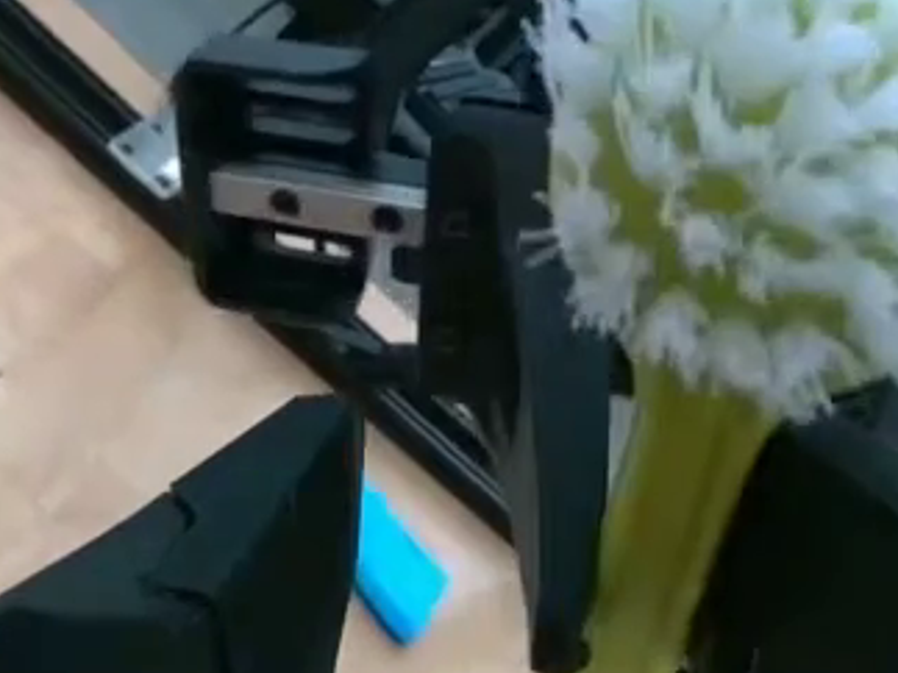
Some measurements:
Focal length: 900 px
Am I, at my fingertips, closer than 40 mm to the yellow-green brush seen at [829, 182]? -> No
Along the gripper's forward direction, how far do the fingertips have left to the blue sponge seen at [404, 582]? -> 0.311 m
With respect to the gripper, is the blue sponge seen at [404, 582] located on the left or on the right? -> Left
